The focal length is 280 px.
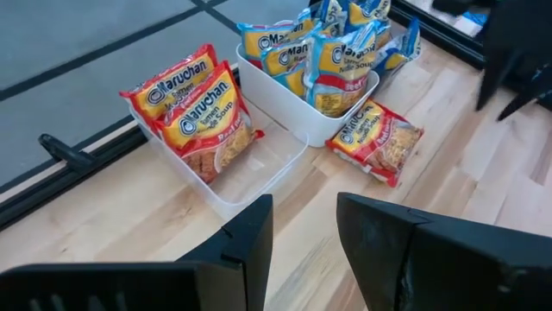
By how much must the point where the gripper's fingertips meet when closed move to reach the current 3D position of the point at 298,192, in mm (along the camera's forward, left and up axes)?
(285, -18, -28)

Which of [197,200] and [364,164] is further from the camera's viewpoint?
[364,164]

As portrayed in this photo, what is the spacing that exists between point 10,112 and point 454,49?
177.9 cm

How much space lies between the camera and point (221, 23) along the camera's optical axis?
1.853 m

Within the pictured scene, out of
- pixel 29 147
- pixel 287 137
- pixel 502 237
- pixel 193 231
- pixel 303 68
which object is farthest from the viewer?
pixel 29 147

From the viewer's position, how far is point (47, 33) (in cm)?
158.1

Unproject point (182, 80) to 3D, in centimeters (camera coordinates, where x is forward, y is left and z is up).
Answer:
(34.3, 11.9, 9.6)

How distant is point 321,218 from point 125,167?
27.2cm

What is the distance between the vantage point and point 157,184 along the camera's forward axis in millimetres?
368

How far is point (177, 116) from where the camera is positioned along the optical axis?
12.48 inches

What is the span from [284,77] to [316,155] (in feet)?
0.414

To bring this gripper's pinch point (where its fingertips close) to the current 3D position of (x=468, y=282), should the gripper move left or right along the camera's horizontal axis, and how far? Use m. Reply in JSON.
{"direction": "right", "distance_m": 0.020}

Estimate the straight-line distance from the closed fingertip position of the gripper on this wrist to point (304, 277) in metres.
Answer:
0.257

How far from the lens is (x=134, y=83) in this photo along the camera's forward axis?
1.484 metres

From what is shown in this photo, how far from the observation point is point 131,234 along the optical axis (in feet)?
1.084

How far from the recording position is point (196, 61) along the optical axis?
0.355 meters

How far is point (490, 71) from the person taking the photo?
0.253 meters

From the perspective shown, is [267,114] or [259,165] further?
[267,114]

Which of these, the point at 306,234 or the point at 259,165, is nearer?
the point at 306,234

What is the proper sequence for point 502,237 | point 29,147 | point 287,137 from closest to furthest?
point 502,237
point 287,137
point 29,147

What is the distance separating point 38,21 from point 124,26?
1.529ft

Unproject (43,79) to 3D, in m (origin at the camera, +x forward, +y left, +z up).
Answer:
(1.414, 1.206, 0.408)

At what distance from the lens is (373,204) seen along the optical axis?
0.085m

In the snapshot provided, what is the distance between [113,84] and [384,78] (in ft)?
4.825

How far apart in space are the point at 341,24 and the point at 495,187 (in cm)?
36.7

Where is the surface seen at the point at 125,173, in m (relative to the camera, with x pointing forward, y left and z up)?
(0.369, 0.203, -0.019)

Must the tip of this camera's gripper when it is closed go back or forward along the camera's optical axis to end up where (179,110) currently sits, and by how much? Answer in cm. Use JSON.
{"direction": "forward", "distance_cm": 21.7}
